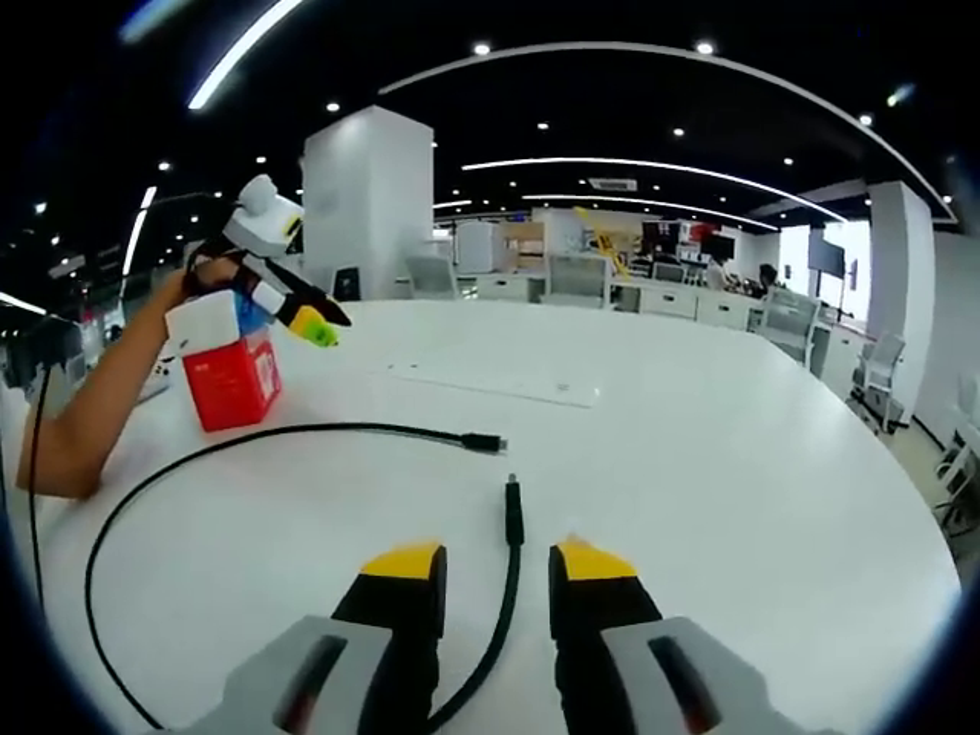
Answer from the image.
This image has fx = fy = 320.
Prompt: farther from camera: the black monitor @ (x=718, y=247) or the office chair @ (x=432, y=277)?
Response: the black monitor

